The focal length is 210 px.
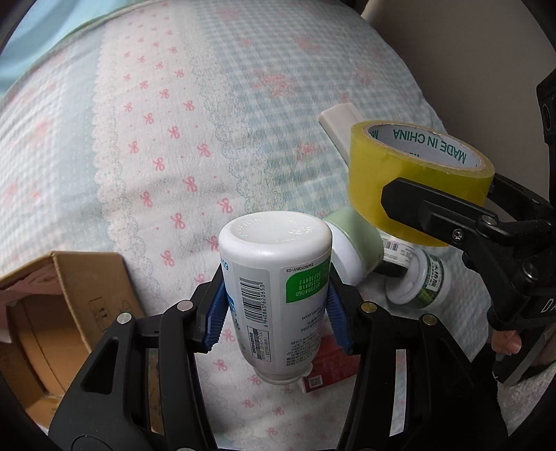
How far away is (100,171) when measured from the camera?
0.167m

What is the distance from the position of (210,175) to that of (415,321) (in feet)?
0.645

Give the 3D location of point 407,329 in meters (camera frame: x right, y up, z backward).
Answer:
(0.050, -0.046, -0.063)

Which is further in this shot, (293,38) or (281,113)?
(293,38)

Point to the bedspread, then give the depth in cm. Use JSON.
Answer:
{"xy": [156, 139], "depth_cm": 18.9}

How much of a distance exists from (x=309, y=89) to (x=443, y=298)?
0.306 m

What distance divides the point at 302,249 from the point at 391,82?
38.8cm

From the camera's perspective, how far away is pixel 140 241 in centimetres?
17.3

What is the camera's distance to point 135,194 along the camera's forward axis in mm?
176

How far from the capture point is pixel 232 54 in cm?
23.0

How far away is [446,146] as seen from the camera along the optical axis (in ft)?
0.383

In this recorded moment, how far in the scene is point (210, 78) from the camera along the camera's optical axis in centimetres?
21.5

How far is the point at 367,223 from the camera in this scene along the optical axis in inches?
6.60

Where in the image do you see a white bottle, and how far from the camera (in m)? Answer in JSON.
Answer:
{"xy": [278, 278], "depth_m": 0.072}

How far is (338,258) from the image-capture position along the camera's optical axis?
15.4cm

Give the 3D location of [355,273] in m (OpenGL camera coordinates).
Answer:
(0.060, -0.048, -0.155)

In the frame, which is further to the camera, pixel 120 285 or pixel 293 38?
pixel 293 38

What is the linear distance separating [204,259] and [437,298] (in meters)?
0.251

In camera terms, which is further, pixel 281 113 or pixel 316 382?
pixel 281 113
